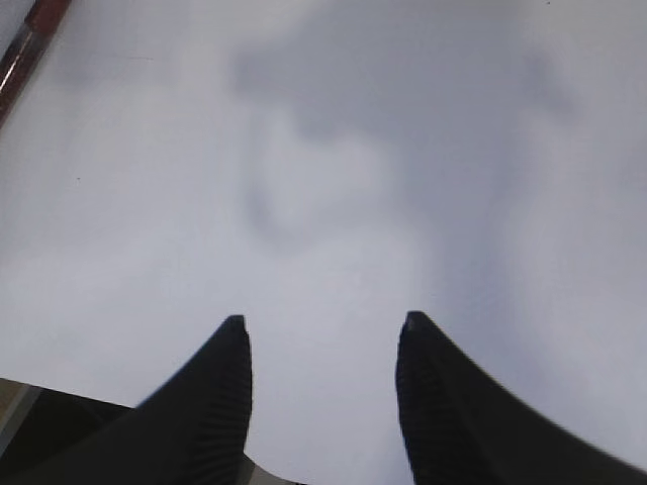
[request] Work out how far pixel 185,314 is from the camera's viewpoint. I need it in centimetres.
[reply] 30.0 cm
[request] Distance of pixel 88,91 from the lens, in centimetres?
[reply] 28.0 cm
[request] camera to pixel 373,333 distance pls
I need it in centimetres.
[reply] 29.4 cm
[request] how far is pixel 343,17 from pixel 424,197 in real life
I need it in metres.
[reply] 0.106 m
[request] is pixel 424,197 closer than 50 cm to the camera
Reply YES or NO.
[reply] YES
